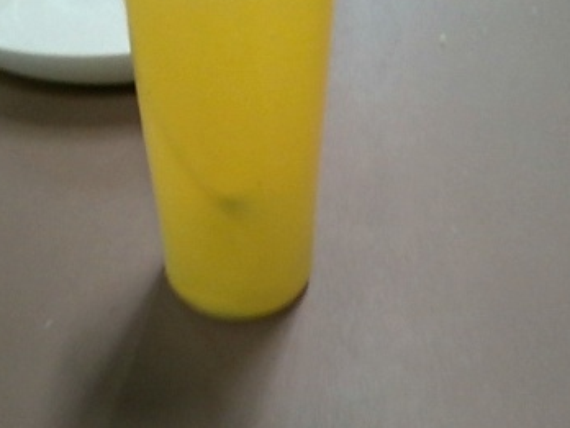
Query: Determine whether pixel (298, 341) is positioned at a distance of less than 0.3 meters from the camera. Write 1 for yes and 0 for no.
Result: 1
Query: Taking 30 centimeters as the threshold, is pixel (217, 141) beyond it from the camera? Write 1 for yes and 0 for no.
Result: 0
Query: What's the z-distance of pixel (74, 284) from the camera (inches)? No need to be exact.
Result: The depth is 8 inches.
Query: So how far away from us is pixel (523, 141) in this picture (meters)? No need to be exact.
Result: That's 0.26 meters.
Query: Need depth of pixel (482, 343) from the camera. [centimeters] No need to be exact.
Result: Roughly 19 centimeters from the viewpoint.
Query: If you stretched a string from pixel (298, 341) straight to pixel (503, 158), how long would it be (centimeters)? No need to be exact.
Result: About 12 centimeters.
